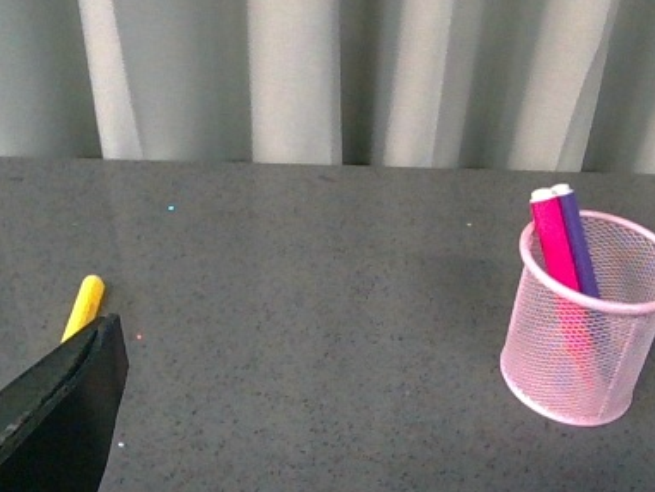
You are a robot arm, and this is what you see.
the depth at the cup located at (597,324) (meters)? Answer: 0.363
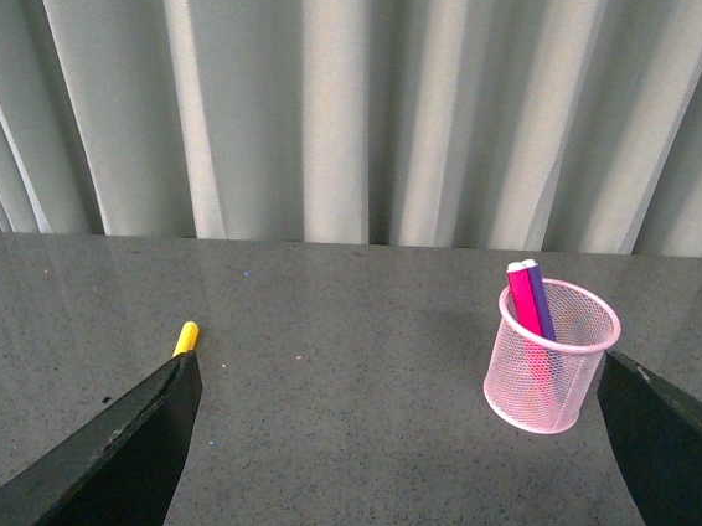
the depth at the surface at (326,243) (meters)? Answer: 0.676
